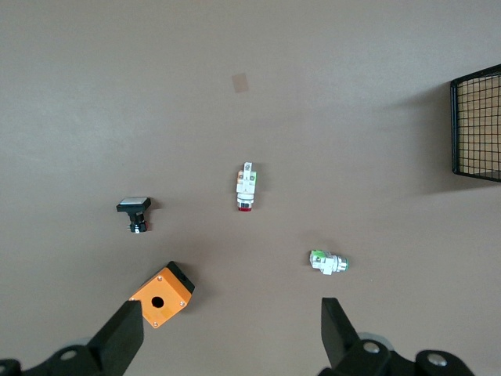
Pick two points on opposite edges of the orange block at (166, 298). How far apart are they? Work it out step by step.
True size: about 7.3 cm
Edge pixels: (150, 279), (178, 312)
Size in pixels = sqrt((178 - 150)^2 + (312 - 279)^2) = 43 px
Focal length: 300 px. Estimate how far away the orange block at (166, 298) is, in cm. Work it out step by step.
Distance from the camera = focal length * true size / size in pixels = 300 * 7.3 / 43 = 50.9 cm
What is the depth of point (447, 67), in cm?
49.0
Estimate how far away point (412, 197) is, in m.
0.530
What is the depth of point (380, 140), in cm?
51.5
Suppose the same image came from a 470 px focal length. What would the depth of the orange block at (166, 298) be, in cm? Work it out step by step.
Distance from the camera = focal length * true size / size in pixels = 470 * 7.3 / 43 = 79.8 cm
